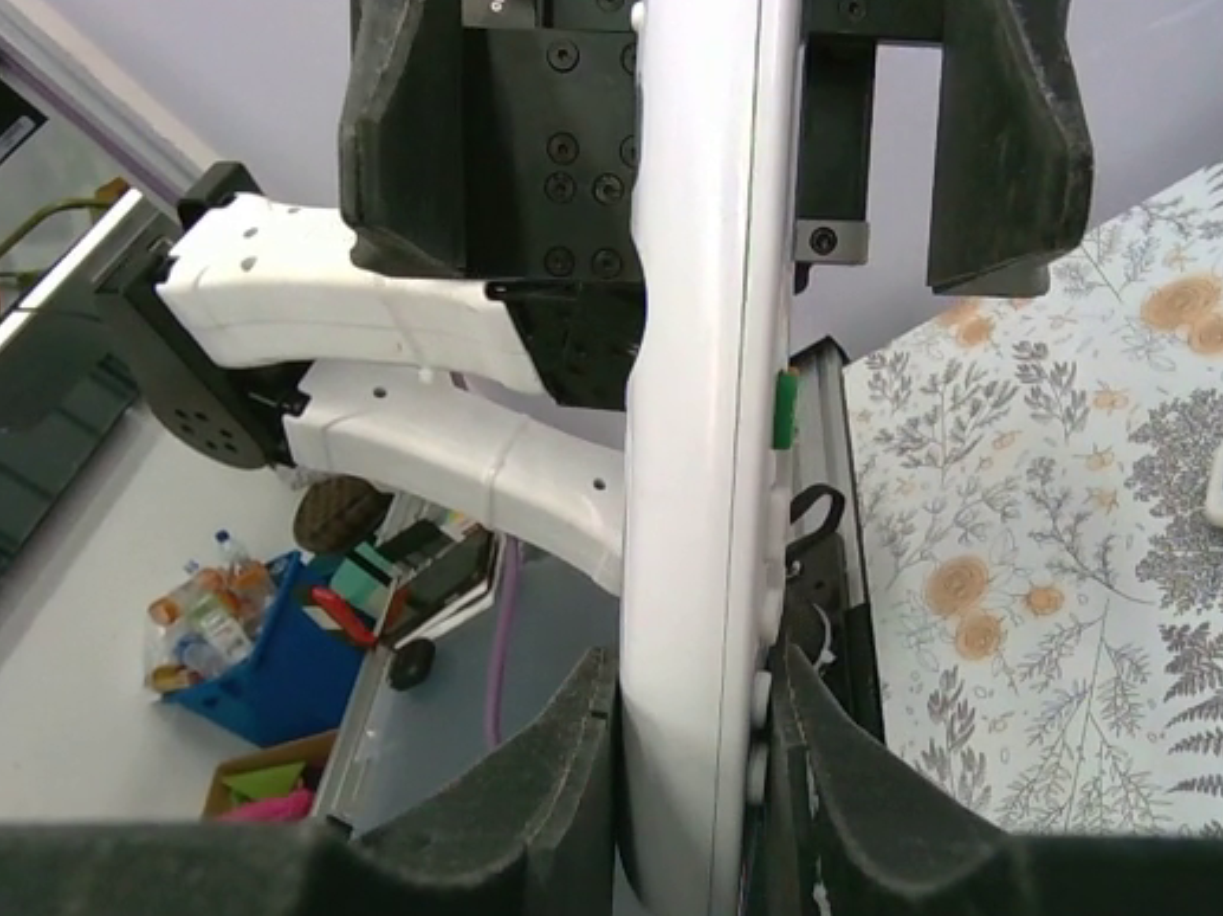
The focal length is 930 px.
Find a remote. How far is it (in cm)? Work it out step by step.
Location: (706, 439)
Endpoints: (624, 457), (769, 462)
Size in pixels = √((769 - 624)² + (462 - 457)²) = 145 px
Physical size ≈ 1.7 cm
Depth = focal length · physical size / size in pixels = 930 · 1.7 / 145 = 10.9 cm
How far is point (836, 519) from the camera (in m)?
0.598
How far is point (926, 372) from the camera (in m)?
0.667
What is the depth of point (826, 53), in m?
0.197
